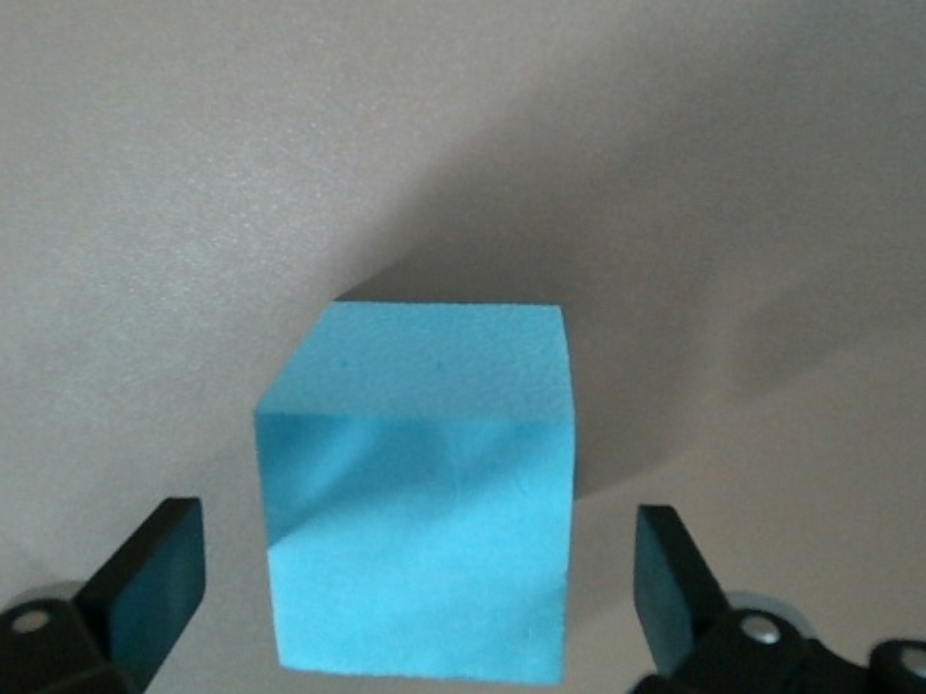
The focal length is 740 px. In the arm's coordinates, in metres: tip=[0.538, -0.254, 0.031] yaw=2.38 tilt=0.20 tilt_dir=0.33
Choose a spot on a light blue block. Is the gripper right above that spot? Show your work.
Light blue block: pixel (424, 512)
Spot straight below the gripper: (420, 542)
Error right in the image: about 0.005 m
Error up in the image: about 0.023 m
Image right, in the arm's axes = (cos(yaw), sin(yaw)) = (cos(2.38), sin(2.38)) = (-0.724, 0.690)
Image up, in the arm's axes = (-sin(yaw), cos(yaw)) = (-0.690, -0.724)
Move = error right * image right + error up * image up = 0.005 * (-0.724, 0.690) + 0.023 * (-0.690, -0.724) = (-0.019, -0.013) m
New position = tip + move = (0.538, -0.254) + (-0.019, -0.013) = (0.519, -0.267) m
Length of the move = sqrt((-0.019)^2 + (-0.013)^2) = 0.023 m
Lined up (within 0.02 m)? 0.023 >= 0.02, so no
